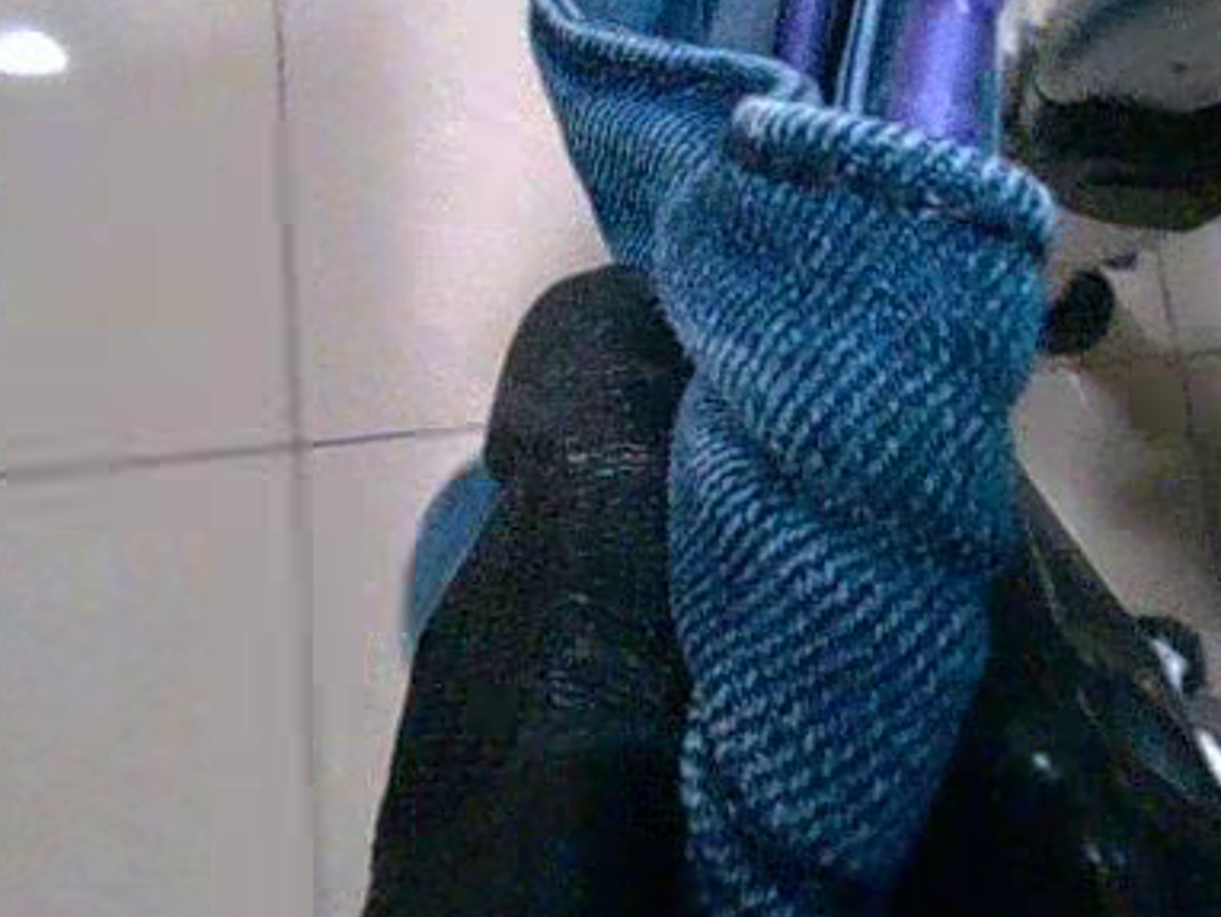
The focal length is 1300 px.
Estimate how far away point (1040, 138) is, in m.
0.538
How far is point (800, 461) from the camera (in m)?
0.056
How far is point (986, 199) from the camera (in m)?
0.056
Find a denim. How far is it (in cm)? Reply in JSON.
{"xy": [845, 260], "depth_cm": 5.8}
